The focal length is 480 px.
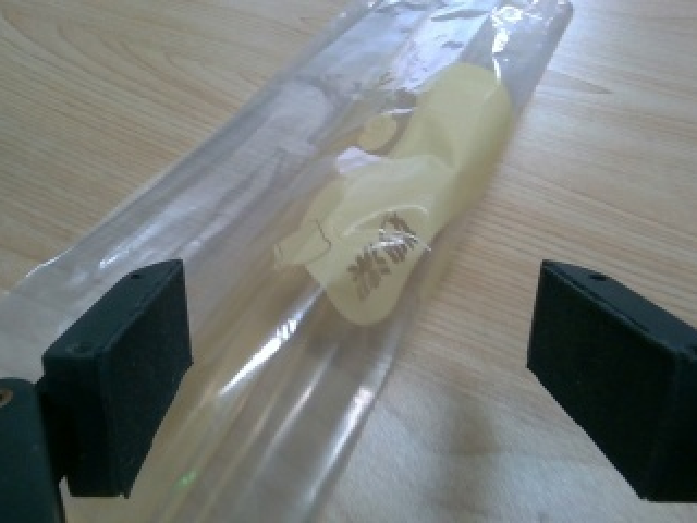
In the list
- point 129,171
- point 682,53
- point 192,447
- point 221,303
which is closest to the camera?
point 192,447

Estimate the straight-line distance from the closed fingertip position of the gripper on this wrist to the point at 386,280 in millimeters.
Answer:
8

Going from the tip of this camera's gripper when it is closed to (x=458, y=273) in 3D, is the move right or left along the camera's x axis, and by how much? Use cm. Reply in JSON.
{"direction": "right", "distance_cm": 3.0}

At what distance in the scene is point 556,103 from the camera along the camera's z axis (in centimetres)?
18.5

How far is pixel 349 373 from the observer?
116 millimetres

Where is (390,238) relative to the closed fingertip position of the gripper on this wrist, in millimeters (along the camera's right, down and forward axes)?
(9, -12, 4)

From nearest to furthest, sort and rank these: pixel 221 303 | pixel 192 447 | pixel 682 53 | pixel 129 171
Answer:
pixel 192 447
pixel 221 303
pixel 129 171
pixel 682 53

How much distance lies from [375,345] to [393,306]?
0.042 feet

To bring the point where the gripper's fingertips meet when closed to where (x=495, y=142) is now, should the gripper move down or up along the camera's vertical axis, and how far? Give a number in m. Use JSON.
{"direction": "up", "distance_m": 0.041}

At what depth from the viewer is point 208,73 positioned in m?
0.180

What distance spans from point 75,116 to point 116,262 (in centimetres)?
6.9

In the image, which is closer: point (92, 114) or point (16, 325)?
point (16, 325)

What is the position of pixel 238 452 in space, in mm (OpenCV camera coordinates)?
(-25, 43, 104)

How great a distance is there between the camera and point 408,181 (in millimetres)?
129

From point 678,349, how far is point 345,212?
7.4 centimetres

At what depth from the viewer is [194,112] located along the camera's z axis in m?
0.167

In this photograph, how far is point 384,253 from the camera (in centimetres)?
11.5

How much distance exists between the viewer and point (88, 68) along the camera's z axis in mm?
177

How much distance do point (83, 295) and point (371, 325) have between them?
78 millimetres

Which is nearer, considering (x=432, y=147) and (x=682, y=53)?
(x=432, y=147)

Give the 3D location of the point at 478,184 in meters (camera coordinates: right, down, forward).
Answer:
(0.036, -0.022, 0.135)

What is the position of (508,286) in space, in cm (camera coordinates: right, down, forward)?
(4.5, 0.7, 13.7)

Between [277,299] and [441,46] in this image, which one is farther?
[441,46]

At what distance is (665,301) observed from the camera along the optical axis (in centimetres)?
13.8

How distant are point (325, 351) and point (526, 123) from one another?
0.118m

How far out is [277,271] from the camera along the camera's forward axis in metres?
0.132

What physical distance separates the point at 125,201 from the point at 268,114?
0.193 feet
